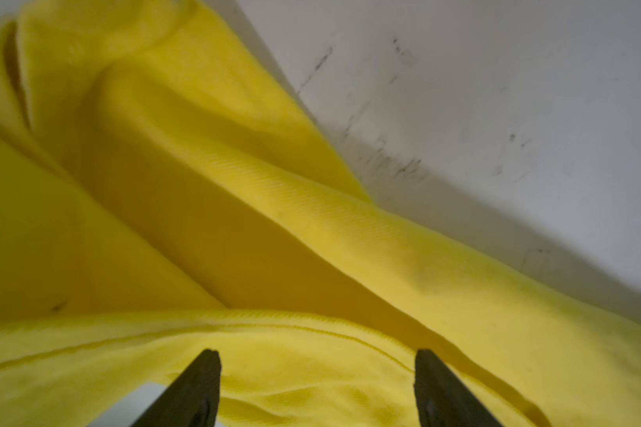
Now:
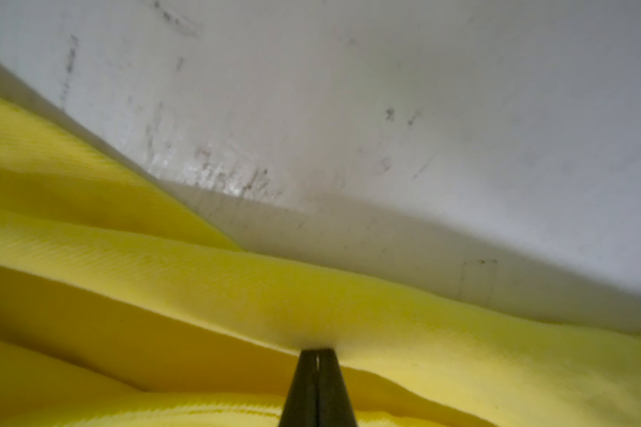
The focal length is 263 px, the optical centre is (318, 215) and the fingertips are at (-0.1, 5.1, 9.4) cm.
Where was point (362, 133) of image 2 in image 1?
[491, 146]
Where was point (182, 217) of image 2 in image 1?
[350, 180]
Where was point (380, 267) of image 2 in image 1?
[471, 245]
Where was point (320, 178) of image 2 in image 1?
[453, 172]
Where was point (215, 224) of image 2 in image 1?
[370, 191]
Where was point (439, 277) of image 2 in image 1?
[509, 258]
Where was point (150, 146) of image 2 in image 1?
[348, 129]
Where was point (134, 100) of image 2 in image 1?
[351, 96]
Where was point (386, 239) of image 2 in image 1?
[482, 224]
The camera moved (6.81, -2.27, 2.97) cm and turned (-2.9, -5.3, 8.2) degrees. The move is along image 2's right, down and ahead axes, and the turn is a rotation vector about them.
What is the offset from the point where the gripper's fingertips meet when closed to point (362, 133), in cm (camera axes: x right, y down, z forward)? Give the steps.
Match in image 1: (491, 146)
Lens distortion: small
With the camera's turn undone = (491, 146) rotated by (2.9, 5.3, -8.2) degrees = (518, 98)
Shift in x = 518 - 362 = 156 px
Pixels from centre = 518 - 318 = 200 px
Depth = (focal length * move right - pixels from centre * move ahead) / shift = (263 * 6.81 - 200 * 2.97) / 156 = (1791.03 - 594) / 156 = 1197.03 / 156 = 7.7 cm
Right of the camera = (x - centre x) * depth / focal length = (362 - 318) * 7.7 / 263 = 1.3 cm
Down from the camera = (y - centre y) * depth / focal length = (133 - 215) * 7.7 / 263 = -2.4 cm
From the fingertips = (right, down, depth) - fingertips = (1.3, -2.4, 7.7) - (-0.1, 5.1, 9.4) = (1.4, -7.5, -1.7) cm
Between the fingers? no
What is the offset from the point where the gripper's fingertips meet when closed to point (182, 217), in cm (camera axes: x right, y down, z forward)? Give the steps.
Match in image 1: (350, 180)
Lens distortion: small
With the camera's turn undone = (350, 180) rotated by (2.9, 5.3, -8.2) degrees = (369, 160)
Shift in x = 369 - 182 = 187 px
Pixels from centre = 369 - 318 = 51 px
Depth = (focal length * move right - pixels from centre * move ahead) / shift = (263 * 6.81 - 51 * 2.97) / 187 = (1791.03 - 151.47) / 187 = 1639.56 / 187 = 8.8 cm
Right of the camera = (x - centre x) * depth / focal length = (182 - 318) * 8.8 / 263 = -4.6 cm
Down from the camera = (y - centre y) * depth / focal length = (217 - 215) * 8.8 / 263 = 0.1 cm
From the fingertips = (right, down, depth) - fingertips = (-4.6, 0.1, 8.8) - (-0.1, 5.1, 9.4) = (-4.5, -5.0, -0.6) cm
Between the fingers? no
